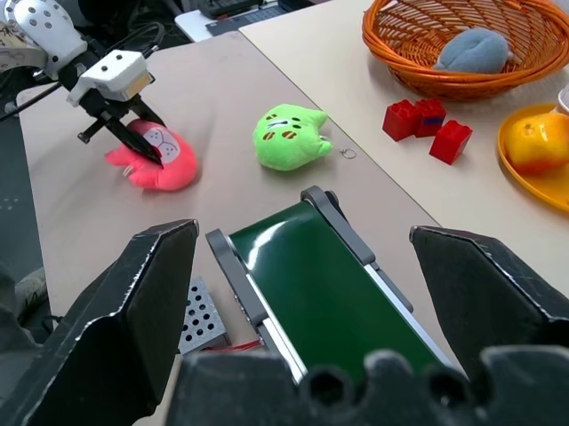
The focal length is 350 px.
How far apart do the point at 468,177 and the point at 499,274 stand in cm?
39.4

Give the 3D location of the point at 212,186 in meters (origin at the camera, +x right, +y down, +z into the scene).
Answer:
(-0.080, -0.031, 0.417)

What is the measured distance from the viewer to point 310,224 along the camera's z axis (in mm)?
304

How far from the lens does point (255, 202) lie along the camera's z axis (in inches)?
15.79

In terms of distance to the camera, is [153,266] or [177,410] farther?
[153,266]

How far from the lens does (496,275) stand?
6.7 centimetres

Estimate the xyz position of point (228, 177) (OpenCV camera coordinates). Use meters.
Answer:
(-0.063, -0.043, 0.427)

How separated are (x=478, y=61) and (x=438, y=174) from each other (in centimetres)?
17.0

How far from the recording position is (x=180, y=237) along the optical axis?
86 mm

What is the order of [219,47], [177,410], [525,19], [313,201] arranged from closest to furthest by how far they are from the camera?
[177,410]
[313,201]
[525,19]
[219,47]

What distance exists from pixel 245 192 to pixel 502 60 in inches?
14.78

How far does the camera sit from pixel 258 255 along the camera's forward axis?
0.942ft

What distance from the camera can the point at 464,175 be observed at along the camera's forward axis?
415mm

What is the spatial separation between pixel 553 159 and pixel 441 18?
0.350 metres

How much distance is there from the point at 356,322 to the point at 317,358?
38 millimetres

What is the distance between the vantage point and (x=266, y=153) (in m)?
0.400

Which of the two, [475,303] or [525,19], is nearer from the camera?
[475,303]

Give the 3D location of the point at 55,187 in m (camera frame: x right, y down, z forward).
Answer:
(-0.275, -0.031, 0.428)

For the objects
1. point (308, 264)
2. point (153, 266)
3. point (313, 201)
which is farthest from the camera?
point (313, 201)

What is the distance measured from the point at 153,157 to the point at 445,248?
0.371 meters

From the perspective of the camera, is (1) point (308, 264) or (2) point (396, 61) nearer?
(1) point (308, 264)

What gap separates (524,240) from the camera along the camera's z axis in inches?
14.09

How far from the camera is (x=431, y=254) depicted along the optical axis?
0.093 m
